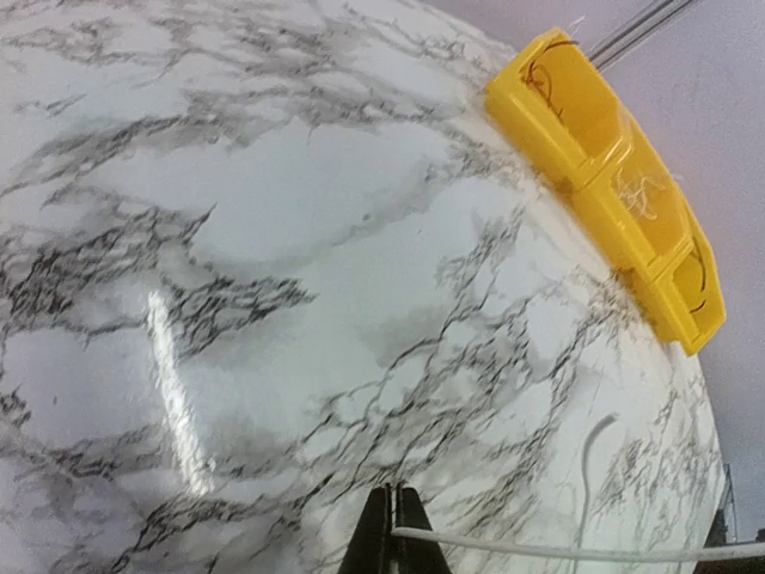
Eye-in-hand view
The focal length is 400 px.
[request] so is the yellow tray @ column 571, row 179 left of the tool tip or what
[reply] No.
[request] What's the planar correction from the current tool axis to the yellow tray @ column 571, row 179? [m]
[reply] 0.155 to the right / 0.046 up
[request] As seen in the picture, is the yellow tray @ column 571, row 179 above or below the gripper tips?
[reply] Above.
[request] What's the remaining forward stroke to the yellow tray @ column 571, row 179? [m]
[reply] 0.266
